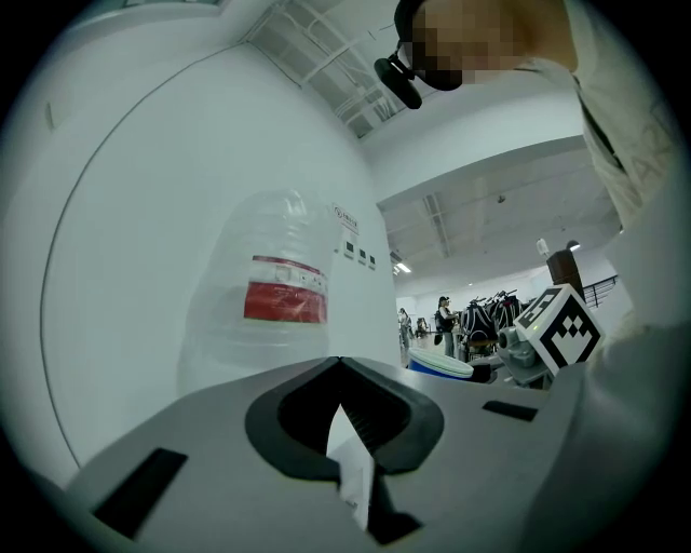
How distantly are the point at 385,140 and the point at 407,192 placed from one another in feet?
2.98

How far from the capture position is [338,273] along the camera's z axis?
2.617 ft

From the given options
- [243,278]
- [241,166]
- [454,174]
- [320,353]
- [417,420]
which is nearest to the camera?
[417,420]

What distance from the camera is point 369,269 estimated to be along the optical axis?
1.10 metres

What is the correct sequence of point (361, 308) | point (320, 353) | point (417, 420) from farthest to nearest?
point (361, 308) → point (320, 353) → point (417, 420)

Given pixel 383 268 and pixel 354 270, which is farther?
pixel 383 268

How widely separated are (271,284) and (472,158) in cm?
179.5

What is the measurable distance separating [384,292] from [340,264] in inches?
22.09

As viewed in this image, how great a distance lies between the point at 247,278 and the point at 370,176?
1894mm

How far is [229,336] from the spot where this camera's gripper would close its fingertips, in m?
0.23

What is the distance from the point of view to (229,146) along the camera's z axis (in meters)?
0.42

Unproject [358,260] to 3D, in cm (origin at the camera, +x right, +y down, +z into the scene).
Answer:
(9.2, -9.8, 99.7)

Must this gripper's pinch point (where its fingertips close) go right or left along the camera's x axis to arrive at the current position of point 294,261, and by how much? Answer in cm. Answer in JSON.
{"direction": "left", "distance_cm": 9.3}

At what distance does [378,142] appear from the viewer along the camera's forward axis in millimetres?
1721

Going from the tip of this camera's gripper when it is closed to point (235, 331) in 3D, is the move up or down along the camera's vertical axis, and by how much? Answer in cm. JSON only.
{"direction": "down", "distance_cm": 3.2}

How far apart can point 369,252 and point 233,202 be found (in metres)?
0.90

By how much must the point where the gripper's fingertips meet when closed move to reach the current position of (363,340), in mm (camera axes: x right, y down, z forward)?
(97, 299, 745)

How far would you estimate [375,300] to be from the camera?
3.499 ft

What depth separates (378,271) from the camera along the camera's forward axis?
3.986 feet

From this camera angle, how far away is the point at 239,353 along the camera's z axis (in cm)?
22.1

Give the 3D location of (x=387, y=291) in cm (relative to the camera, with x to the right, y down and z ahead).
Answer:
(34.4, 11.6, 127.5)

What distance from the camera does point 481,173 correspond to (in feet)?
3.58

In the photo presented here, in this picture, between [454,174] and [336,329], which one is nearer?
[336,329]

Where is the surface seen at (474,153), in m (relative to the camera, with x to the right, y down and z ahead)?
(1.152, -1.087, 0.998)

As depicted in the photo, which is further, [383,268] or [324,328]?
[383,268]

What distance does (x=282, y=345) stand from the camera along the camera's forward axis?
9.53 inches

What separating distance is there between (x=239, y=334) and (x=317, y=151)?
1.13m
